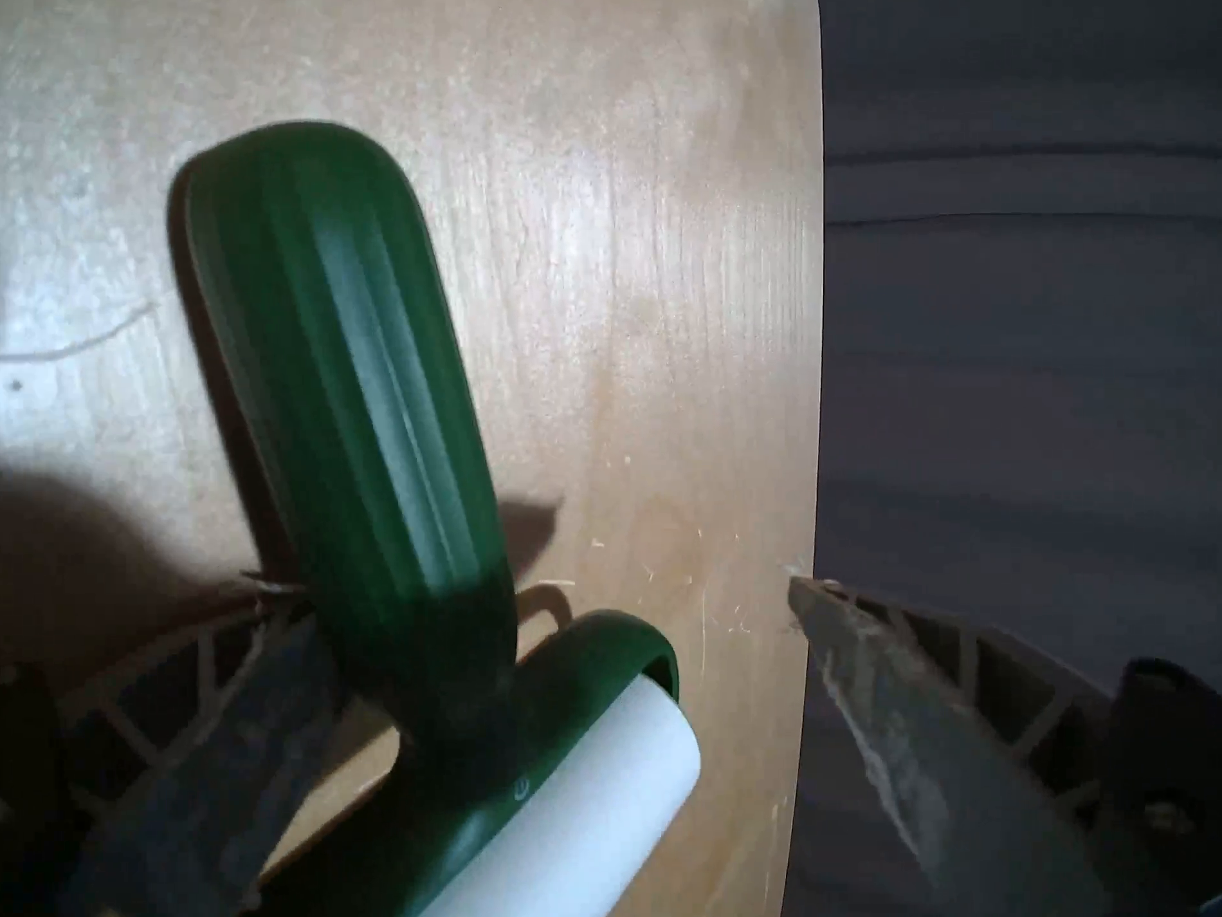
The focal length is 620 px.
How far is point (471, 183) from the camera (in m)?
0.13
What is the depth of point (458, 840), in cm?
9.7
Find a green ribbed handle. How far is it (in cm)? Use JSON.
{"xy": [309, 239], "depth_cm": 7.2}
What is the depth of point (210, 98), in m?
0.08
